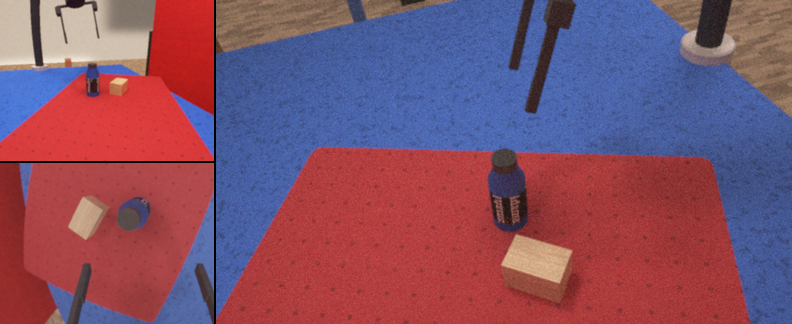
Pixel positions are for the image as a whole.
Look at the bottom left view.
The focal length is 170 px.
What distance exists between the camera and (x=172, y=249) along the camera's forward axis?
1.036 feet

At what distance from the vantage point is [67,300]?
0.456m

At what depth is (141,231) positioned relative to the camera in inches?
12.76

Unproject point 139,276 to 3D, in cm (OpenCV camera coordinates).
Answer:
(7.0, 7.3, 35.9)

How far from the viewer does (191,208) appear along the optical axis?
0.914 ft

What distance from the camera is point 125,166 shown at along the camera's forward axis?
0.957 feet

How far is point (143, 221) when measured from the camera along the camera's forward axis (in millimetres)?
230

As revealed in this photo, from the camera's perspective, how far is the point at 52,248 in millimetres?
407

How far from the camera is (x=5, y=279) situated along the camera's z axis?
0.546m

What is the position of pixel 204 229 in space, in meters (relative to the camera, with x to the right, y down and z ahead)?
(0.186, -0.026, 0.283)
